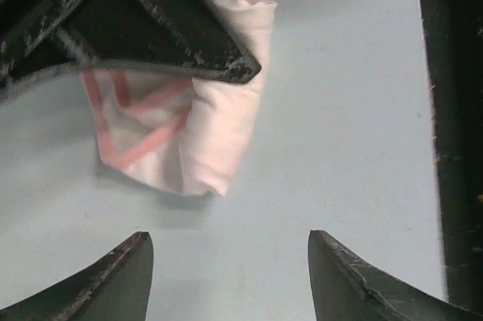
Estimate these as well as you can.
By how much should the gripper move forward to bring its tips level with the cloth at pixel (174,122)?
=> 3.8 inches
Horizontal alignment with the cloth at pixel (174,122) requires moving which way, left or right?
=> left
